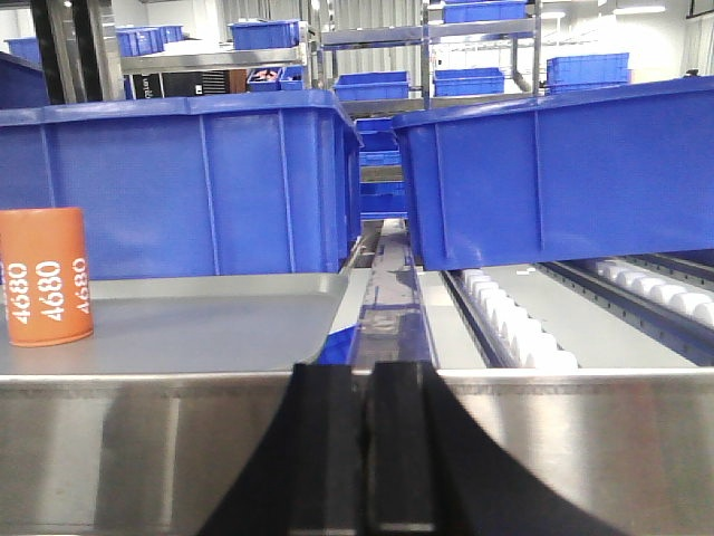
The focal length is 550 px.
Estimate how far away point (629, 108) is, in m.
0.554
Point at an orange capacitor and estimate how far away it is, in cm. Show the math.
Position in the image: (48, 278)
Endpoints: (39, 207), (51, 345)
Span in the image = √((51 − 39)² + (345 − 207)²) = 139 px
Real span ≈ 8.2 cm
Depth = focal length × real span ÷ span in the image = 550 × 8.2 ÷ 139 = 32.4 cm
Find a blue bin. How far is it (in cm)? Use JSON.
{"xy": [169, 190], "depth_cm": 47.1}
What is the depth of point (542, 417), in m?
0.202
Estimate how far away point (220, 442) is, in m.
0.221
